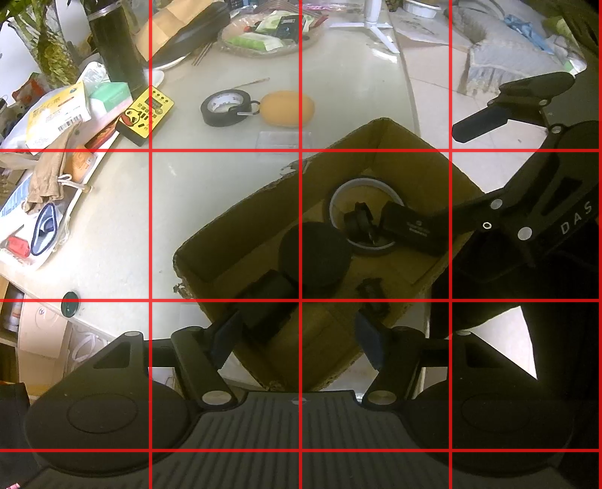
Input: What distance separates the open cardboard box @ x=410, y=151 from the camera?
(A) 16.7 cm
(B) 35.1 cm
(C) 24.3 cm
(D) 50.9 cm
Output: C
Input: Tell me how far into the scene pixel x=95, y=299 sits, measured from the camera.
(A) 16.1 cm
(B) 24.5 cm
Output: B
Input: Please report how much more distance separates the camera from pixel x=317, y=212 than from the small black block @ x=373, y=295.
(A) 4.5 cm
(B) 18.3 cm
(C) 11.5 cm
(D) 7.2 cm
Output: A
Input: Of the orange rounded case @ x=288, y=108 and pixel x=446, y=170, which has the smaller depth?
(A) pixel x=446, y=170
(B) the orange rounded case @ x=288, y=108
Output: A
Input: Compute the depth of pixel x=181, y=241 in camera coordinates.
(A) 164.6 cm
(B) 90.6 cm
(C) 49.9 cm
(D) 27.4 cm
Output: D
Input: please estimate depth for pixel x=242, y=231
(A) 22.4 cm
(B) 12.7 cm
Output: A
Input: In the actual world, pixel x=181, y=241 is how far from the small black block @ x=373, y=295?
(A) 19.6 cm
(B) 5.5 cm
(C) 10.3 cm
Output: A
